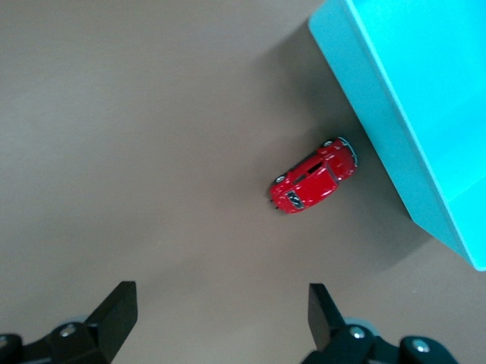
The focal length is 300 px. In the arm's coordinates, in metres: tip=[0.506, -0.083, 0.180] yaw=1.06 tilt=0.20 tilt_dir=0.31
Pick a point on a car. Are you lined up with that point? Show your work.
Car: at (309, 182)
Where the gripper would land: (210, 195)
Gap right in the image: about 0.107 m
Gap up in the image: about 0.018 m
Image right, in the arm's axes = (cos(yaw), sin(yaw)) = (cos(1.06), sin(1.06)) = (0.489, 0.872)
Image up, in the arm's axes = (-sin(yaw), cos(yaw)) = (-0.872, 0.489)
Move = gap right * image right + gap up * image up = 0.107 * (0.489, 0.872) + 0.018 * (-0.872, 0.489) = (0.037, 0.102) m
Goal = tip + move = (0.506, -0.083) + (0.037, 0.102) = (0.543, 0.019) m
Distance to move = sqrt(0.037^2 + 0.102^2) = 0.109 m
Lined up (within 0.02 m)? 0.109 >= 0.02, so no
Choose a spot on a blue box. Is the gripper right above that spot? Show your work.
Blue box: at (407, 60)
Where the gripper would land: (210, 195)
Gap right in the image: about 0.230 m
Gap up in the image: about 0.150 m
Image right, in the arm's axes = (cos(yaw), sin(yaw)) = (cos(1.06), sin(1.06)) = (0.489, 0.872)
Image up, in the arm's axes = (-sin(yaw), cos(yaw)) = (-0.872, 0.489)
Move = gap right * image right + gap up * image up = 0.230 * (0.489, 0.872) + 0.150 * (-0.872, 0.489) = (-0.018, 0.274) m
Goal = tip + move = (0.506, -0.083) + (-0.018, 0.274) = (0.488, 0.191) m
Distance to move = sqrt((-0.018)^2 + 0.274^2) = 0.275 m
Lined up (within 0.02 m)? 0.275 >= 0.02, so no
